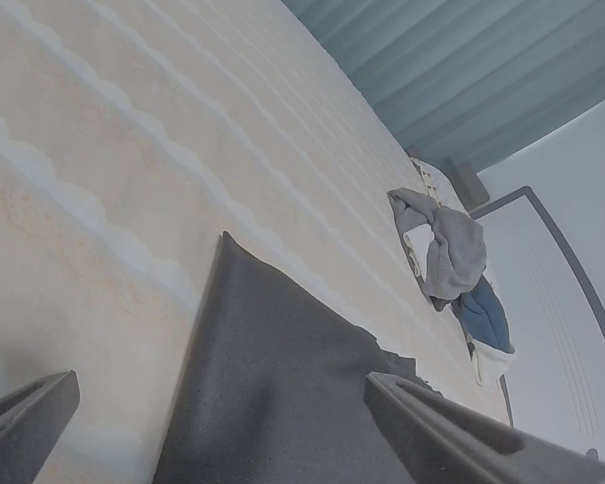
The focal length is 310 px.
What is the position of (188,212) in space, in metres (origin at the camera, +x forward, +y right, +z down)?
(0.165, -0.062, -0.016)

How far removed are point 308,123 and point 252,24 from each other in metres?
0.224

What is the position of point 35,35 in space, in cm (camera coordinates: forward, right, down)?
(11.4, -14.4, -12.1)

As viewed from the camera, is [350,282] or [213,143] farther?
[350,282]

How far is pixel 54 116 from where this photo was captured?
0.369 feet

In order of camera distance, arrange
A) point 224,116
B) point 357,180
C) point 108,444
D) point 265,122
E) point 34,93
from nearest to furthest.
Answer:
point 108,444
point 34,93
point 224,116
point 265,122
point 357,180

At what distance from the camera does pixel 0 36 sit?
94mm

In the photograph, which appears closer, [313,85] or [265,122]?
[265,122]

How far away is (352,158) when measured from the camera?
1.708ft

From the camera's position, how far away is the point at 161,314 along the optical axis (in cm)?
12.6

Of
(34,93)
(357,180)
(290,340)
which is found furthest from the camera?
(357,180)

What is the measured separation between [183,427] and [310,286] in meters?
0.150

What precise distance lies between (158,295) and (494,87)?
184.0cm

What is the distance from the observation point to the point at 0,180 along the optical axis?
8.3 centimetres

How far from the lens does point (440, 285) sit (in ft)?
1.663

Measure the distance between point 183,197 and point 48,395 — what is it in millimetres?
126

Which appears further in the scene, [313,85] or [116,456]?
[313,85]

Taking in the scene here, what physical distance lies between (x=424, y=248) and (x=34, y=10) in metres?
0.570

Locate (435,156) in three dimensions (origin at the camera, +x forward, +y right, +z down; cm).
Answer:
(172.8, 75.5, -45.9)

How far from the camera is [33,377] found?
0.237 ft

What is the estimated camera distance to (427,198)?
63.5cm

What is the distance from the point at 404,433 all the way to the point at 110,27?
0.280 meters

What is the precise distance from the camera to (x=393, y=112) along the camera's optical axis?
1547mm
